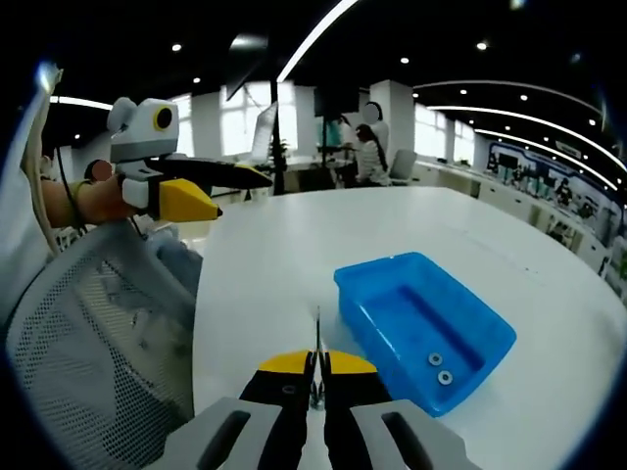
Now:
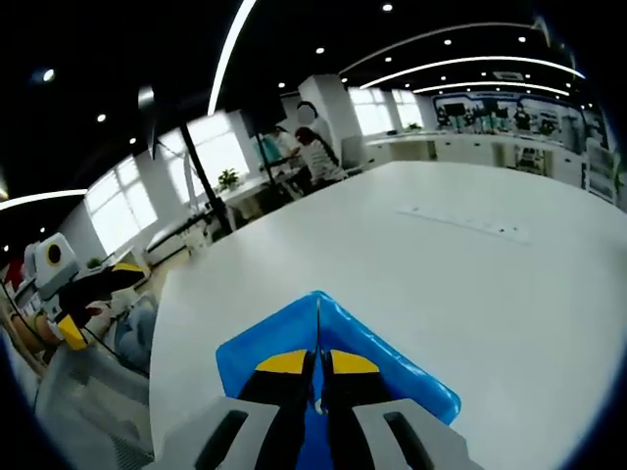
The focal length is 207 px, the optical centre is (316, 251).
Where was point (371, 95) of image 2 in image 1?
[435, 118]
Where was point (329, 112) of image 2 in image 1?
[392, 119]
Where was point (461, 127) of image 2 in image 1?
[508, 180]
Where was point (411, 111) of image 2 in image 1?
[467, 147]
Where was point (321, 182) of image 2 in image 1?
[367, 182]
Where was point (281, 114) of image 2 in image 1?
[355, 105]
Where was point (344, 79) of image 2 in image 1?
[415, 94]
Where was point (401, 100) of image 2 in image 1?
[460, 133]
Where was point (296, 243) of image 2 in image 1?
[365, 221]
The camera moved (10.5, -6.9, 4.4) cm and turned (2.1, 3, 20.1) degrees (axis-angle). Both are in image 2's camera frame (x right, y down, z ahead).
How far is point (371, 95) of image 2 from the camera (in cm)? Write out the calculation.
Match in image 1: (435, 118)
Lens distortion: too large to triangulate
Depth ≈ 429.4 cm
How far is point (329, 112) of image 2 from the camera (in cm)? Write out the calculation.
Match in image 1: (392, 119)
Lens distortion: too large to triangulate
Depth ≈ 324.5 cm
